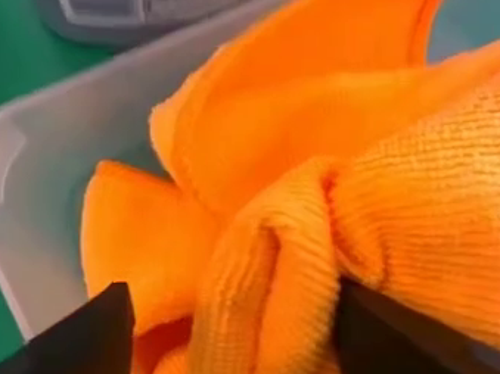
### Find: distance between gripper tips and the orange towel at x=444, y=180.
roughly 51 millimeters

